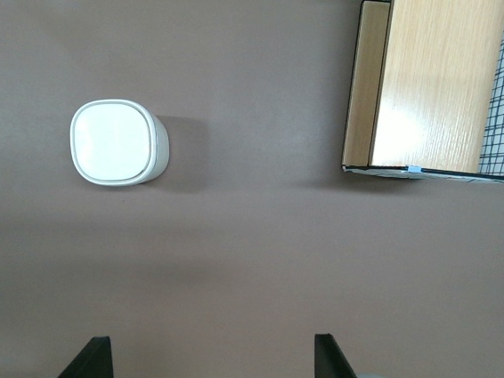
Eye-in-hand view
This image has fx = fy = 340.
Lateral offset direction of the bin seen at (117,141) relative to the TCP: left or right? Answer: left
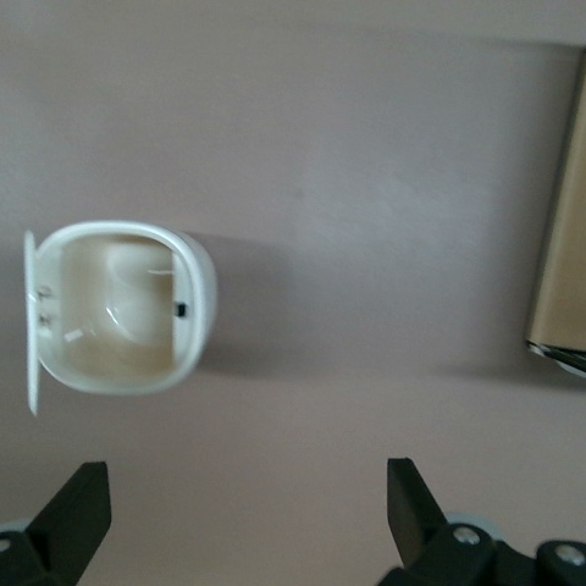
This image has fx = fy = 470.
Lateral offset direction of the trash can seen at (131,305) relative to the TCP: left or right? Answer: left
